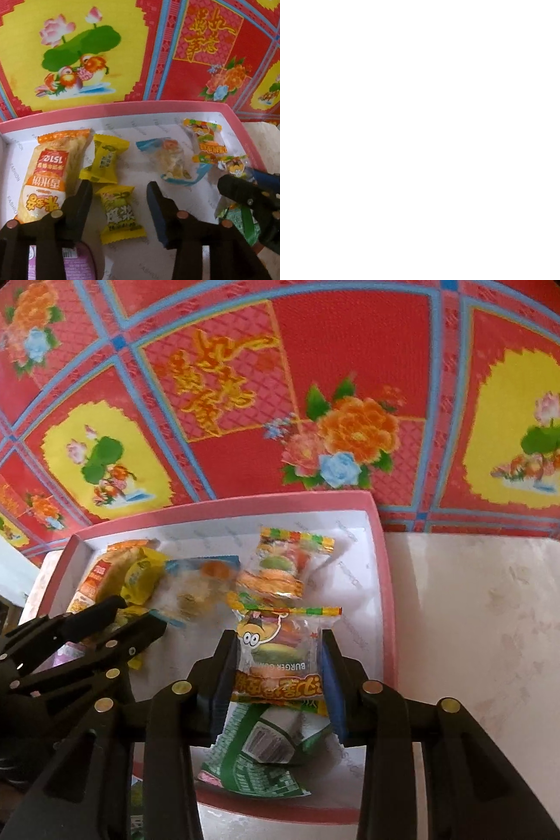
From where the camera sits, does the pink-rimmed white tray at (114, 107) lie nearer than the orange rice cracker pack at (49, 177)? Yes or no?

No

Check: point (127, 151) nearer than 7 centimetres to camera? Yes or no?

No

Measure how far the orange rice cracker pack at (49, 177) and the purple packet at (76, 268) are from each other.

7.0 centimetres

